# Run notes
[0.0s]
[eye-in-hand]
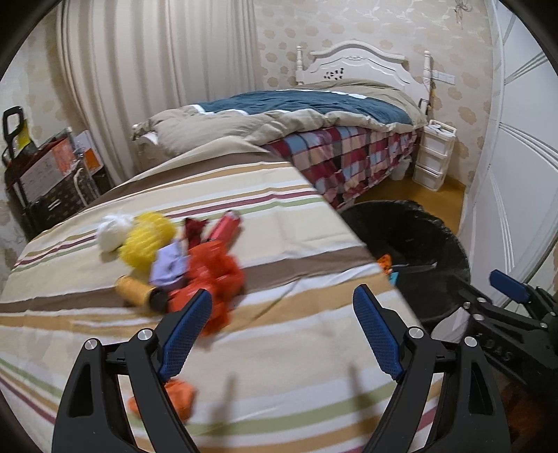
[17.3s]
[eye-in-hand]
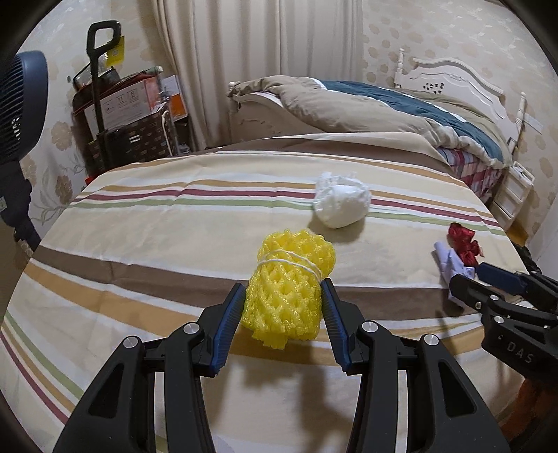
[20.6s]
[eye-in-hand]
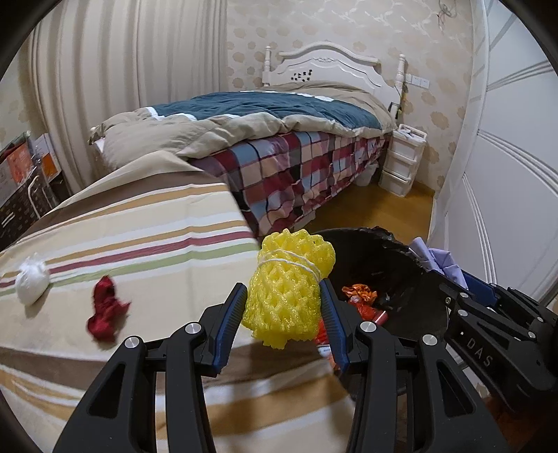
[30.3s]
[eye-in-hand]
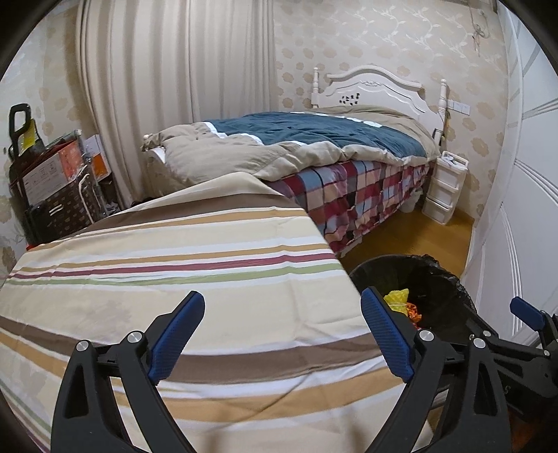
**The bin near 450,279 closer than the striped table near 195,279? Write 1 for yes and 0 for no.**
0

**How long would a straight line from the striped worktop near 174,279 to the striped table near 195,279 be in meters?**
0.029 metres.

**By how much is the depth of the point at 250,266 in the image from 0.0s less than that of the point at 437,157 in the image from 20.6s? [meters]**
1.261 metres.

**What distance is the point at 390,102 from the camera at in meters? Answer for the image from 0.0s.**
1.213 metres.

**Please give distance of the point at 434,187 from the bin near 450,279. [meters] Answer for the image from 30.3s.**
1.510 metres.

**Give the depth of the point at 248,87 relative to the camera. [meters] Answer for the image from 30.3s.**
1.882 metres.

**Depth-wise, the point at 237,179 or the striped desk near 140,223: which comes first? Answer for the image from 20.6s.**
The striped desk near 140,223.

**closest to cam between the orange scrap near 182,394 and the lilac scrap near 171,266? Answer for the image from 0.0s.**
The orange scrap.

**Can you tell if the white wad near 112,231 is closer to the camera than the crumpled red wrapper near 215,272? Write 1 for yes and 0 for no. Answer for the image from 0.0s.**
0

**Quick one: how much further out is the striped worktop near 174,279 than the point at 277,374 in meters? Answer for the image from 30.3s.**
0.087 metres.

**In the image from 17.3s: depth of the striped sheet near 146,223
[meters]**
0.215 metres.

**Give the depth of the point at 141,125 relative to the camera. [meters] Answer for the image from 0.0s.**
1.021 metres.

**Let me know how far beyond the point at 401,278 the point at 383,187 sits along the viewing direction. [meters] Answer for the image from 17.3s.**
0.100 metres.

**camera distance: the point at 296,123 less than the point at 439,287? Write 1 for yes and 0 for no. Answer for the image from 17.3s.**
0

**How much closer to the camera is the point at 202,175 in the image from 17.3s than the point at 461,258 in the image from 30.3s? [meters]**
0.828 metres.

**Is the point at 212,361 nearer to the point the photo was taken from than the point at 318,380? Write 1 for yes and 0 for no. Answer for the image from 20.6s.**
1

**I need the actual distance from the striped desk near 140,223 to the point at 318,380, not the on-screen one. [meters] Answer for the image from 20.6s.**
0.257 metres.

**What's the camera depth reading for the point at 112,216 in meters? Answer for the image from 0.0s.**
0.221 metres.

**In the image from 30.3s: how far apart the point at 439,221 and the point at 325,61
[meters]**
2.153 metres.

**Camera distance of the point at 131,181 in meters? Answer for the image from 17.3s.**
0.286 metres.

